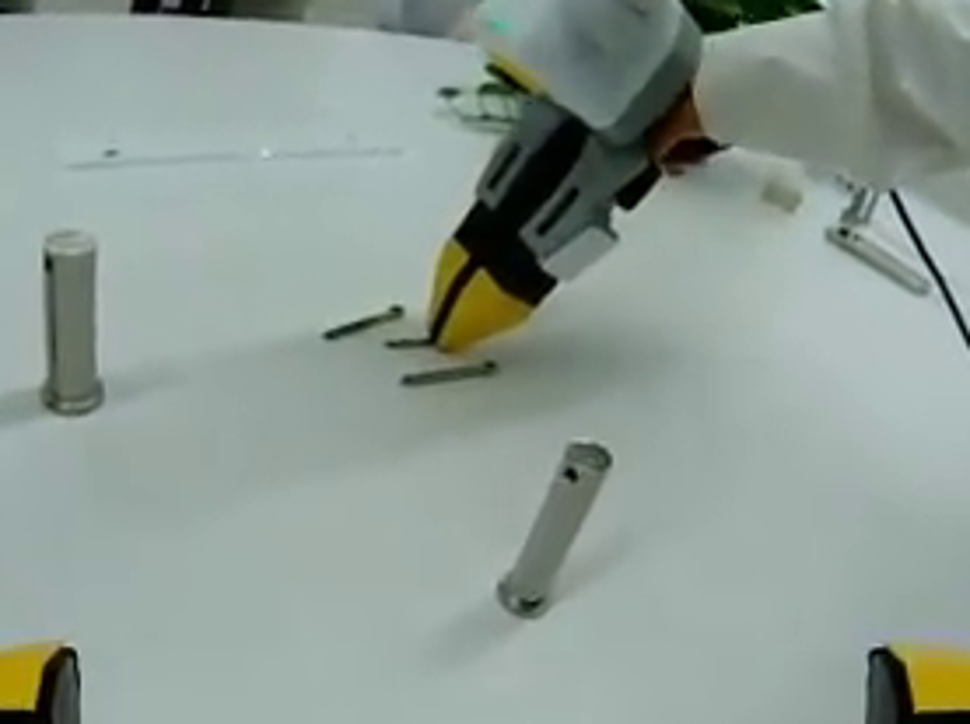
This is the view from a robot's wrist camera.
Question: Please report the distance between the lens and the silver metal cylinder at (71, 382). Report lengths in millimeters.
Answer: It's roughly 242mm from the lens.

